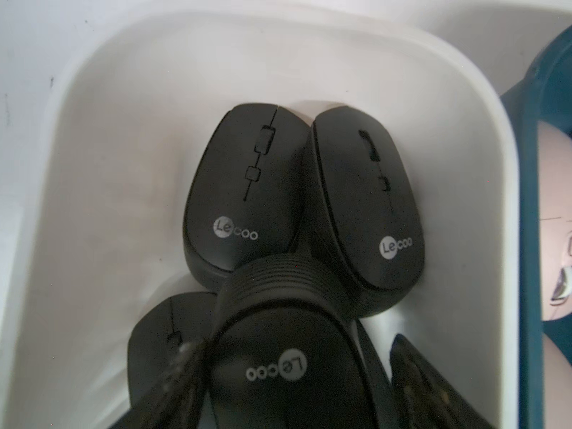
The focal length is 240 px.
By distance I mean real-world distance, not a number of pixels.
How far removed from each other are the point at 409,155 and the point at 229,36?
0.322ft

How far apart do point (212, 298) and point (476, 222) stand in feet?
0.396

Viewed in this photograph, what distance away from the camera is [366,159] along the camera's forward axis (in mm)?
108

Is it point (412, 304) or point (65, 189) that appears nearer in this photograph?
point (65, 189)

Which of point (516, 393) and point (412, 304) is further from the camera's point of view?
point (412, 304)

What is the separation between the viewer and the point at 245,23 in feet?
0.295

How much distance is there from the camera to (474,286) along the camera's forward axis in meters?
0.087

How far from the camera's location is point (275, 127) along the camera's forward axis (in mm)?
124

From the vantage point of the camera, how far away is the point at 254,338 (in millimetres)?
77

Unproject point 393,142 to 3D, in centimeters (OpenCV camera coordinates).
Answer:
(5.6, -3.5, 12.3)

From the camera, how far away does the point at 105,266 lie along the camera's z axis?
0.108m

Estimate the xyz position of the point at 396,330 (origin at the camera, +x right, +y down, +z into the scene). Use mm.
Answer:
(61, 59, 130)

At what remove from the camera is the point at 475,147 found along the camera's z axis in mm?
89

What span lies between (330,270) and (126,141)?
101 millimetres

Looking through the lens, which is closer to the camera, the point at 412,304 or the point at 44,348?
the point at 44,348

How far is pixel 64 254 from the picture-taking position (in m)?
0.088

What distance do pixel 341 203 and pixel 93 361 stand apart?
0.122 metres

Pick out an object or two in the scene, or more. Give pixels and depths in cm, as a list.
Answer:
- black mouse [283,372]: 7.6 cm
- white bin [491,185]: 8.4 cm
